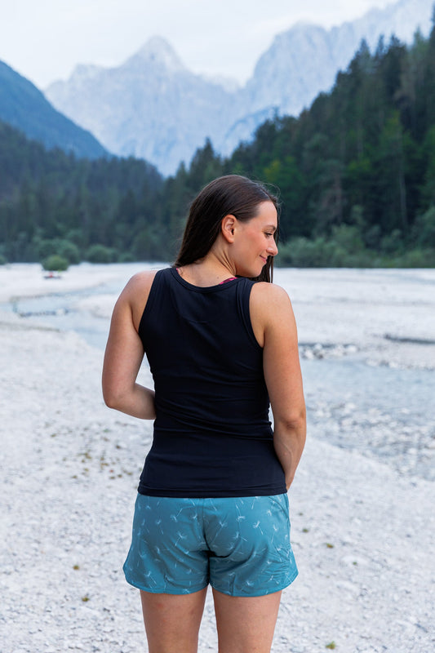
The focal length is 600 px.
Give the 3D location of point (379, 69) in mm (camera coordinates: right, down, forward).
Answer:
(17096, -27019, 62812)

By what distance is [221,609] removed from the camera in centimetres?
160

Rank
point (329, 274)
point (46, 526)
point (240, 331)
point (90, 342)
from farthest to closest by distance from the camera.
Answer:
point (329, 274) → point (90, 342) → point (46, 526) → point (240, 331)

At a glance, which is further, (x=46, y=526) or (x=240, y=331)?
(x=46, y=526)

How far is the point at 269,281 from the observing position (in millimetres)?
1819

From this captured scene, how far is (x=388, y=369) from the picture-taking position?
40.2ft

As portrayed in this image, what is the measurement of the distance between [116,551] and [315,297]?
74.5 feet

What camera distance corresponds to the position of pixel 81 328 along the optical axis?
19719 mm

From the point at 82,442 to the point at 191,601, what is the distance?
5228mm

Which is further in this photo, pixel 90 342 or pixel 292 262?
pixel 292 262

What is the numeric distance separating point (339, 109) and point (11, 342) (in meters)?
60.5

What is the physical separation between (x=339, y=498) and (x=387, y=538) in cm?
84

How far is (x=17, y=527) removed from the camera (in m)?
4.34

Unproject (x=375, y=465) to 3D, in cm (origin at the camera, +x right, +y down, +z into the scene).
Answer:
(173, 152, 654)

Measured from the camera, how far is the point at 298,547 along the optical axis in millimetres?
4359

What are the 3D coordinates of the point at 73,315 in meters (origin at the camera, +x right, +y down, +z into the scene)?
(-5.74, -0.44, 23.84)

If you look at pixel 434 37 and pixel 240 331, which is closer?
pixel 240 331

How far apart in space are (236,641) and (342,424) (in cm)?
709

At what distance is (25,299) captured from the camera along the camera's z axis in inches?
1298

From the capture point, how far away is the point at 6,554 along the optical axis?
393cm

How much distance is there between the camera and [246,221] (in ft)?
5.33

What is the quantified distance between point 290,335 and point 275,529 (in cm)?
51

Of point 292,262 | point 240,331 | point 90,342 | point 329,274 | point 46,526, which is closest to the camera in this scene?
point 240,331
